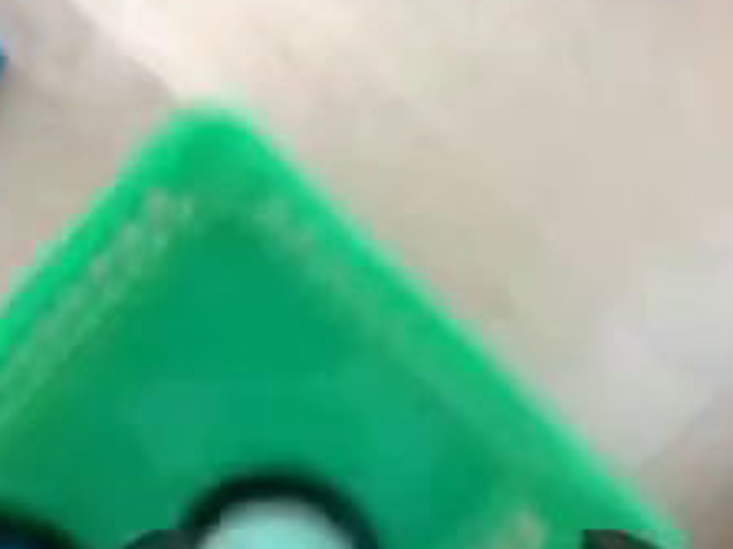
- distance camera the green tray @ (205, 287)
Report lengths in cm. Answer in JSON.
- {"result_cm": 22.6}
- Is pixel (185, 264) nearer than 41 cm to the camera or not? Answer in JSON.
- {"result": true}
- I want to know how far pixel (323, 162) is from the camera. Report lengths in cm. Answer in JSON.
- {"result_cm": 22.6}
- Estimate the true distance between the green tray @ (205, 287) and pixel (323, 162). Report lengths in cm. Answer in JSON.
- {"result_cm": 3.6}
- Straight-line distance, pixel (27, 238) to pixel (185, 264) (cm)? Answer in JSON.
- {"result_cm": 3.4}
